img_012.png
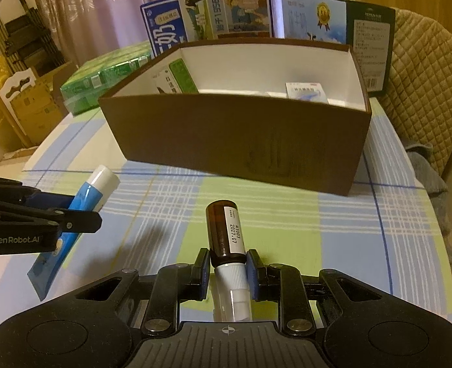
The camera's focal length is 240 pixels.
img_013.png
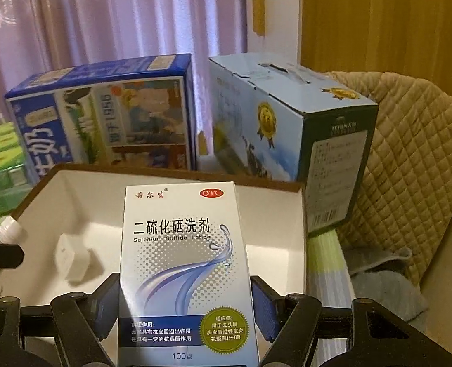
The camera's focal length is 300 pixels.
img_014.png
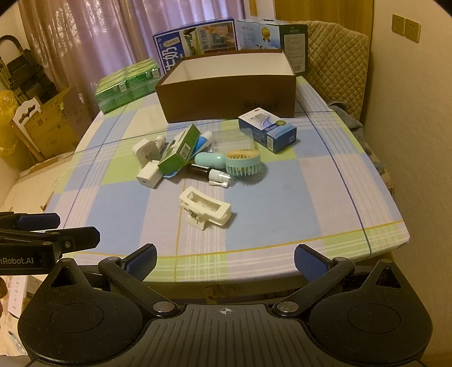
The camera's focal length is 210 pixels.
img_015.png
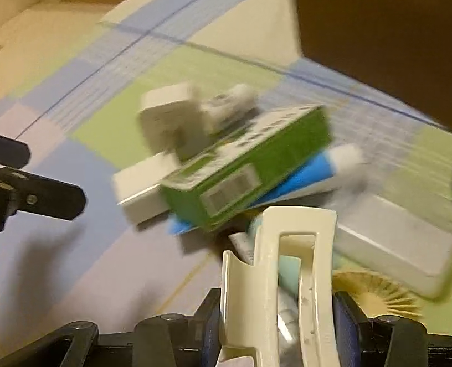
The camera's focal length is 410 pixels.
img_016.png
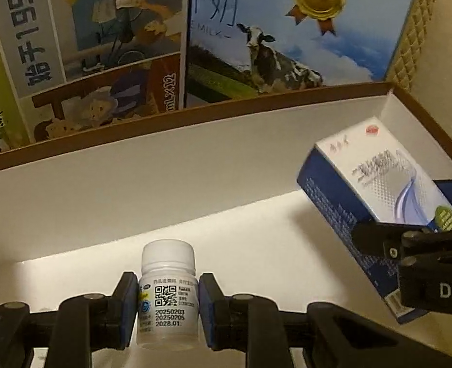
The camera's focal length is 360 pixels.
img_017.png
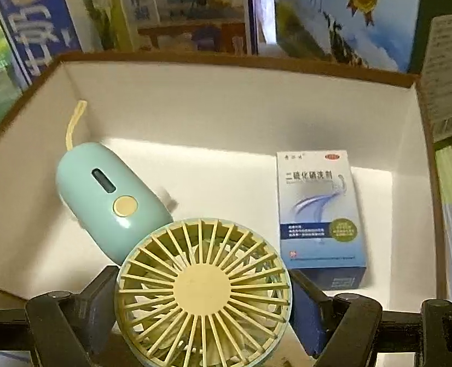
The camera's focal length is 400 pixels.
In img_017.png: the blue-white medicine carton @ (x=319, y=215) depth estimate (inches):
12.5
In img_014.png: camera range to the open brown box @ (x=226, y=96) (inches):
18.4
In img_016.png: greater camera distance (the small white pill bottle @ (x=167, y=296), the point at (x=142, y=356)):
point at (x=142, y=356)
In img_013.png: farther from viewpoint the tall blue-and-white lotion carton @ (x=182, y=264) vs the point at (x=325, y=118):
point at (x=325, y=118)
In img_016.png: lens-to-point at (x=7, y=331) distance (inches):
2.8
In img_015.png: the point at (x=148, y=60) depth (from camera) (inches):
18.5
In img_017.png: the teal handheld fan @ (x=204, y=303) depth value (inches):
4.9
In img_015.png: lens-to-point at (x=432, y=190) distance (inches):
10.8
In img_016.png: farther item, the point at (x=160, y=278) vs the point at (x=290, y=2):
point at (x=290, y=2)
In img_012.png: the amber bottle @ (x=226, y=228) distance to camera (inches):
5.7
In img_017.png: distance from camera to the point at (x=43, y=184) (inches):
15.1
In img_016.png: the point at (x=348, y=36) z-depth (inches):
10.3
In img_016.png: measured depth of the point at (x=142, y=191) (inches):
9.6
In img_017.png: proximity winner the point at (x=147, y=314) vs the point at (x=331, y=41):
point at (x=147, y=314)
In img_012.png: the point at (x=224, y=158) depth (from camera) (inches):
11.8
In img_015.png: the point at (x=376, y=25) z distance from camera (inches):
11.8
